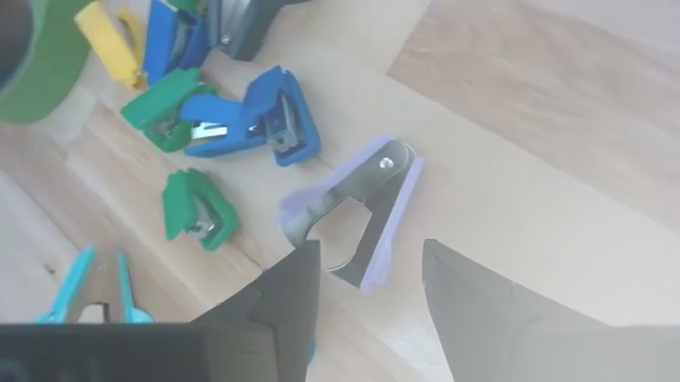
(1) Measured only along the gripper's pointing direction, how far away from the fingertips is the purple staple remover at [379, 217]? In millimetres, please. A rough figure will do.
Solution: 20
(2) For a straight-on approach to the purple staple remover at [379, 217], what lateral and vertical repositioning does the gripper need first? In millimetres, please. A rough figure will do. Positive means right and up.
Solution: (4, 4)
